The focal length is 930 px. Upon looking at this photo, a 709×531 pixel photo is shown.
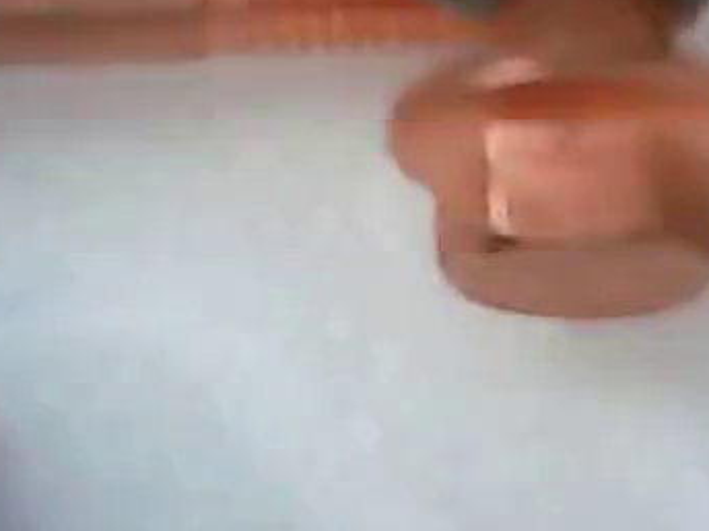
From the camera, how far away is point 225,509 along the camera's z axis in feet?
0.567

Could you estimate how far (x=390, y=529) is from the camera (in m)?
0.180

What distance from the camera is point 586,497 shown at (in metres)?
0.178

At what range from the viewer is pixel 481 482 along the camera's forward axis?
0.173 metres

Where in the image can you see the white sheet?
(192, 373)

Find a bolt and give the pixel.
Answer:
[576, 188]

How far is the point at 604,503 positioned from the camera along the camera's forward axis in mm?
179

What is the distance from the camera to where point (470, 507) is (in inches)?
7.00
